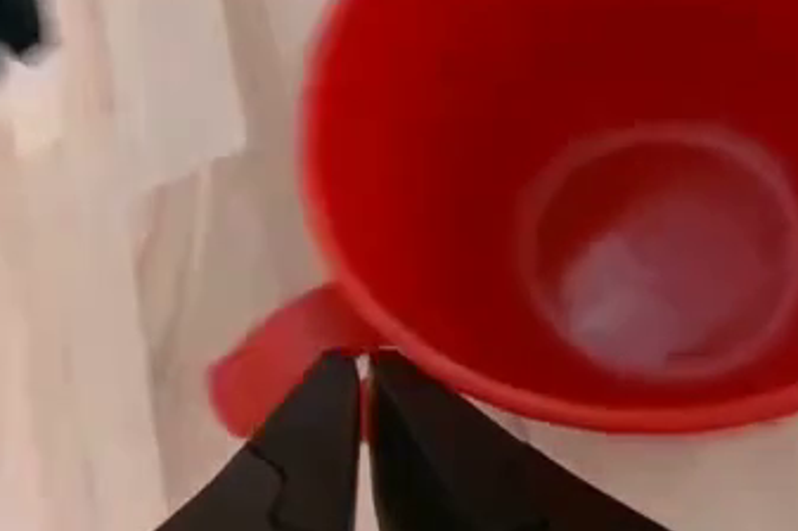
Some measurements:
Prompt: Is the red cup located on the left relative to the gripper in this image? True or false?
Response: False

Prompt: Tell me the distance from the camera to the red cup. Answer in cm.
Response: 14.5 cm

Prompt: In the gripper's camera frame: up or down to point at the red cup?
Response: Up

